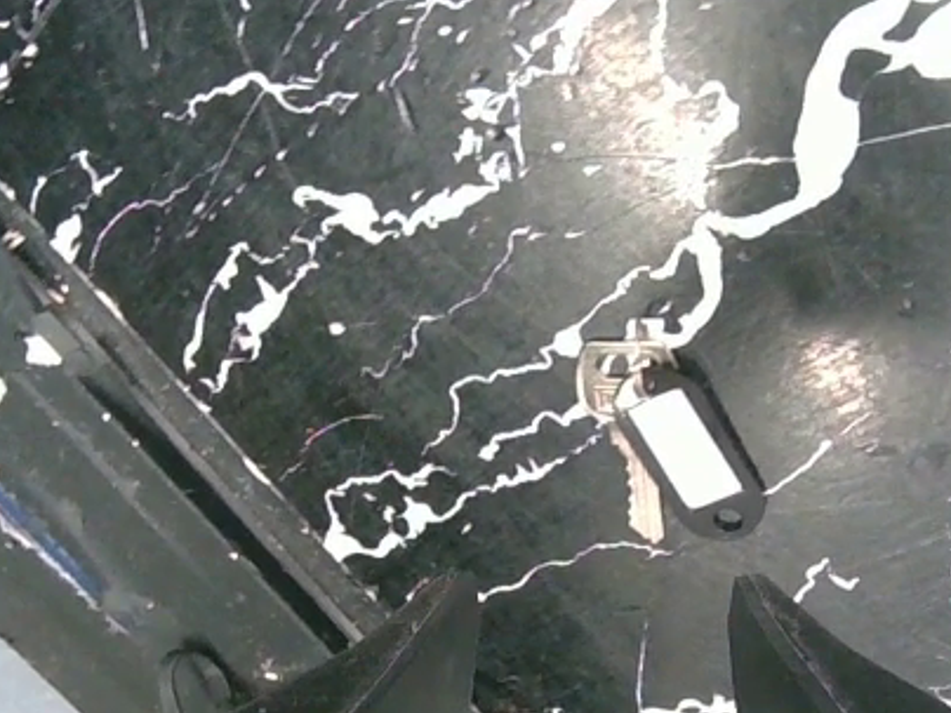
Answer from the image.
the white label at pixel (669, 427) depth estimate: 21 cm
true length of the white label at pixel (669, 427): 3 cm
